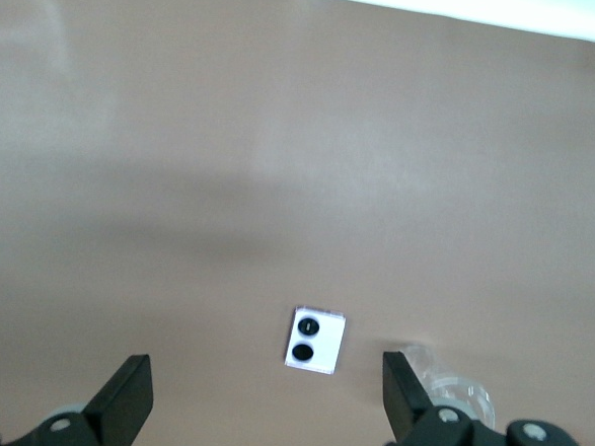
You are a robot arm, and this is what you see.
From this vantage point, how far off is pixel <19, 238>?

about 22.3 inches

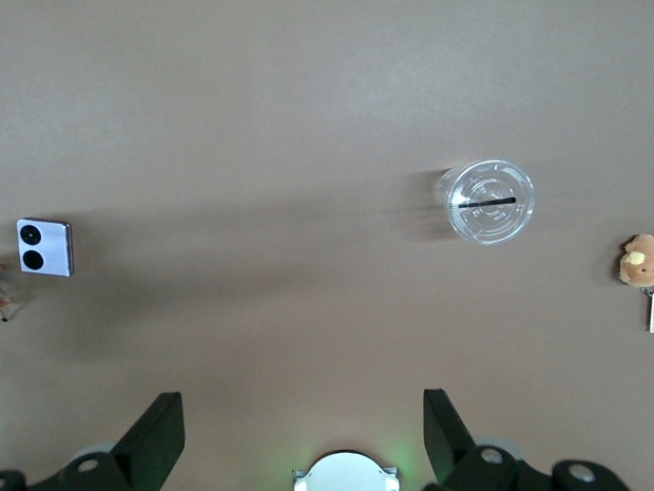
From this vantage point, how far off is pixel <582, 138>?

about 22.3 inches

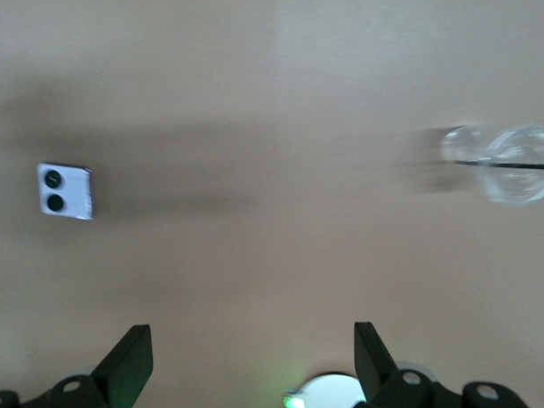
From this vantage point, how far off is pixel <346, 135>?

about 20.7 inches

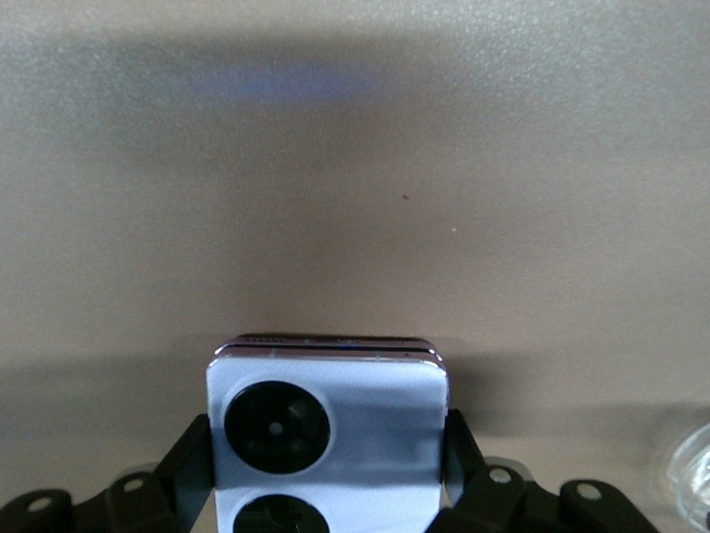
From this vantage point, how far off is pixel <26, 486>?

about 6.9 inches

